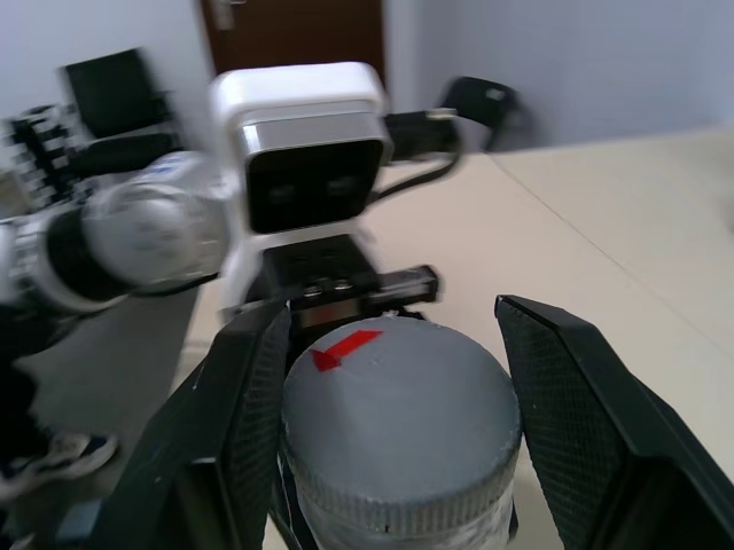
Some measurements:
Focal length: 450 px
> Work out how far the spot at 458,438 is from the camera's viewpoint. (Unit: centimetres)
8.2 cm
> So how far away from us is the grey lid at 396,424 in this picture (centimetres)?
8.5 cm
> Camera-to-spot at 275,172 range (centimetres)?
13.1 cm
